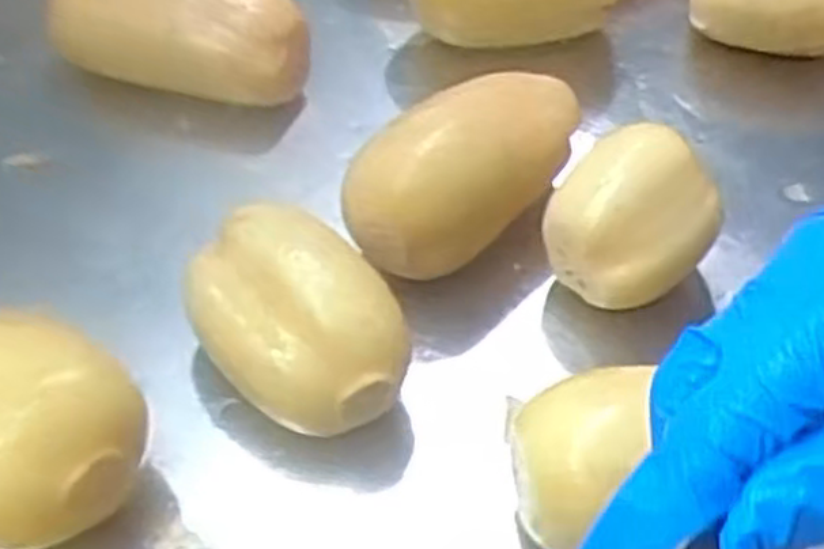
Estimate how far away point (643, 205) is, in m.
0.464
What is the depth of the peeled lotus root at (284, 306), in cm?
45.6
